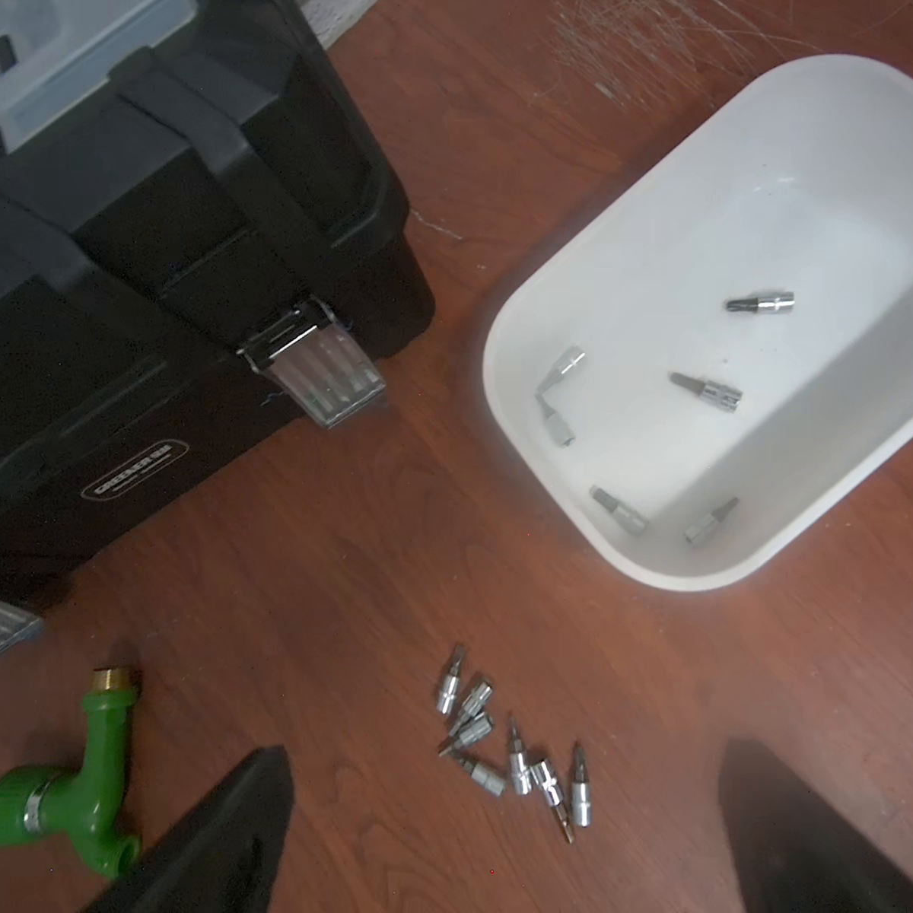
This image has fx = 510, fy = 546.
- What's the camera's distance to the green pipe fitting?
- 29.2 centimetres.
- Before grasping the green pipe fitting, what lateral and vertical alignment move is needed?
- Left by 27.1 centimetres; down by 20.3 centimetres.
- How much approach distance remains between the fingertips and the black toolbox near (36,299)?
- 13.1 centimetres.
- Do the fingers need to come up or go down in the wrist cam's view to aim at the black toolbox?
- Up.
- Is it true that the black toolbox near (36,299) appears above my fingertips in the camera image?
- Yes.
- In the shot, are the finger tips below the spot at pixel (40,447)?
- Yes.
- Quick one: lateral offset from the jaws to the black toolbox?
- Left by 17.3 centimetres.
